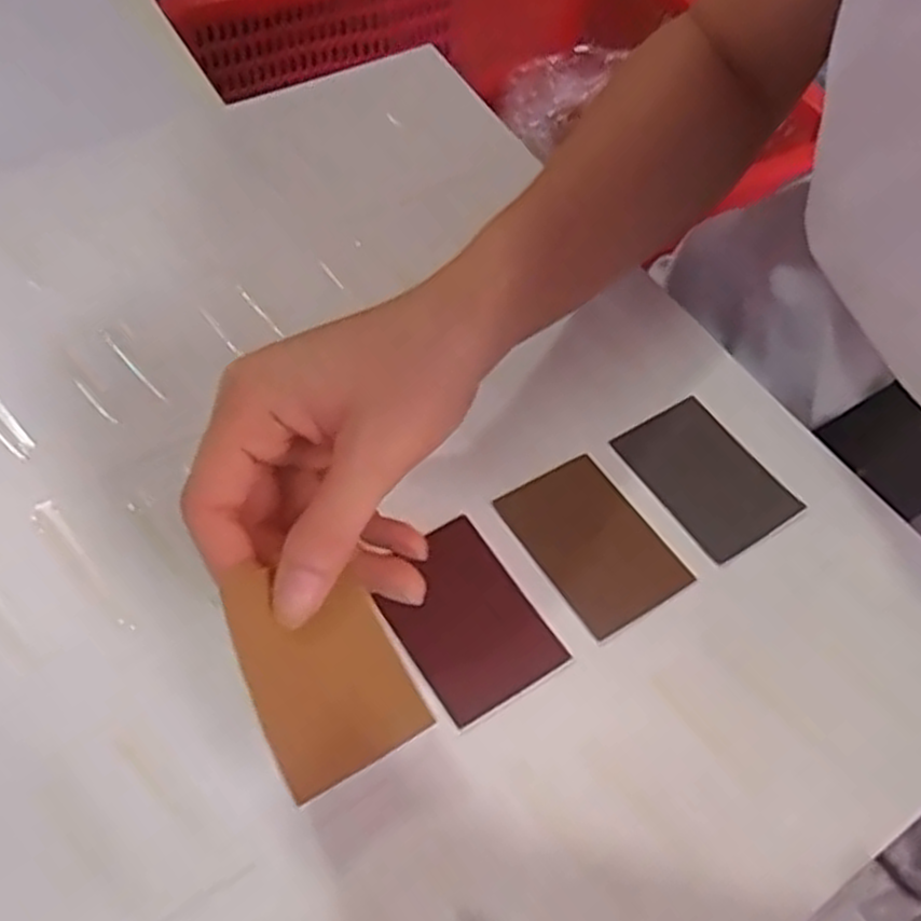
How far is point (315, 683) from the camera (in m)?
0.264
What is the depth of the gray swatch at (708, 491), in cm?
35.4
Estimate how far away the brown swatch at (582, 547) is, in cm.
33.2
